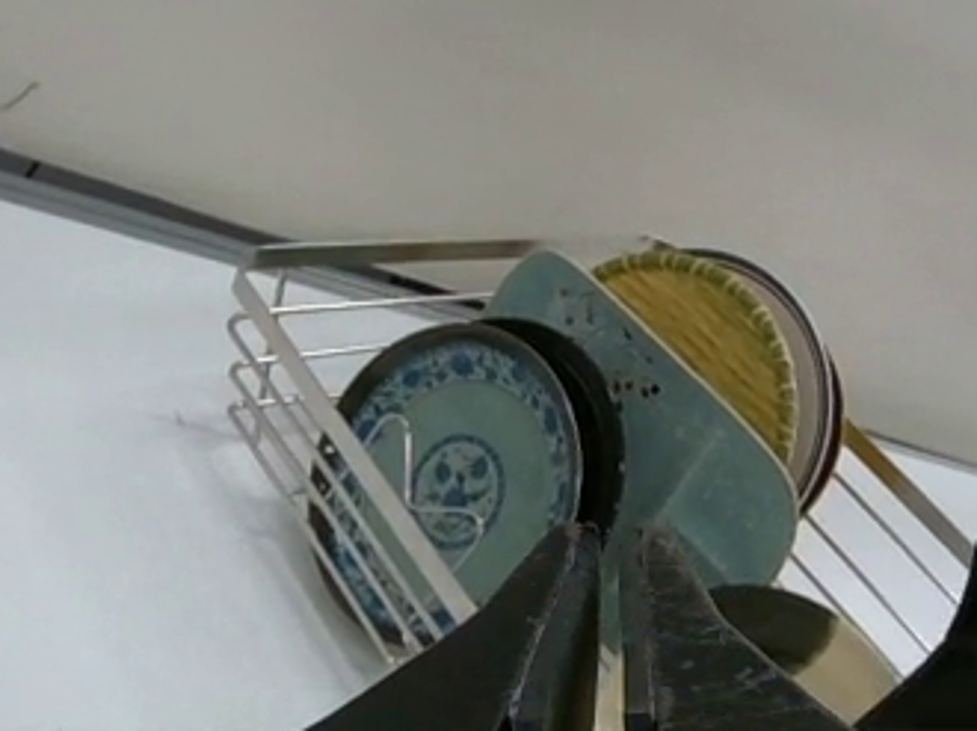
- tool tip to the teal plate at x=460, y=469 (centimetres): 39.6
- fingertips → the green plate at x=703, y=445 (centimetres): 38.0
